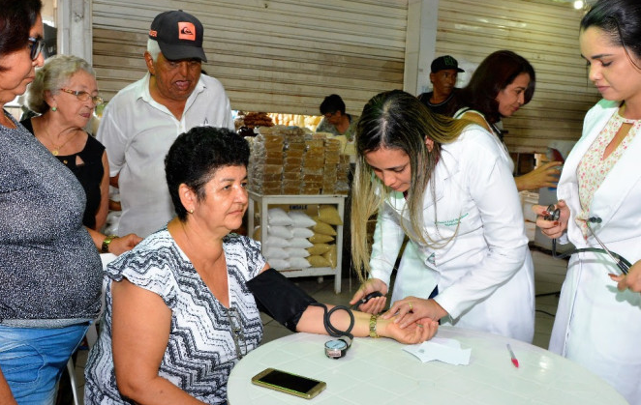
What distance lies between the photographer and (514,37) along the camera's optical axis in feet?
24.6

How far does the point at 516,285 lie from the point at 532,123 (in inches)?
246

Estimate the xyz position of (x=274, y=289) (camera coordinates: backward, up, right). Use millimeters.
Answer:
(-1931, -291, -154)

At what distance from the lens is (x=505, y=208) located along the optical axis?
6.39 feet

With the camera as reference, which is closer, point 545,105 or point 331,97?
point 331,97

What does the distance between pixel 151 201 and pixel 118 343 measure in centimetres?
164

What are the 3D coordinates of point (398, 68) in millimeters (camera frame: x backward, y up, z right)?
(-6890, 1613, 934)

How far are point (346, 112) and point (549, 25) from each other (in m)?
3.26

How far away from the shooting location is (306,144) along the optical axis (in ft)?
15.9

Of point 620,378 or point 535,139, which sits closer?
point 620,378

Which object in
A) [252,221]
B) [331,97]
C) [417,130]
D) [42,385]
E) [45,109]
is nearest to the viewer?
[42,385]

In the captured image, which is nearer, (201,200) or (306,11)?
(201,200)

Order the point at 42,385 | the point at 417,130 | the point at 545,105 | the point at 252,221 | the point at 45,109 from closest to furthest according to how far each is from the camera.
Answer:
the point at 42,385, the point at 417,130, the point at 45,109, the point at 252,221, the point at 545,105

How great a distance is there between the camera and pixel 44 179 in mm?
1465

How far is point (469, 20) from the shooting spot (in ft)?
23.3

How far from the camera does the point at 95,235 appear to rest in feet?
7.63

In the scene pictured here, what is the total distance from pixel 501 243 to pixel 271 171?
2973 mm

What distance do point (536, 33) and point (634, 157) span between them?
6631 millimetres

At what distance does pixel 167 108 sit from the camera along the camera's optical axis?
10.1 ft

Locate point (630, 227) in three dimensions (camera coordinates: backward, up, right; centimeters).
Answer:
(-174, -8, 94)

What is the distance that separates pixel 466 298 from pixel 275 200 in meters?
2.99

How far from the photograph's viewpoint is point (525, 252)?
80.5 inches

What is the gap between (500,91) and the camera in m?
2.92
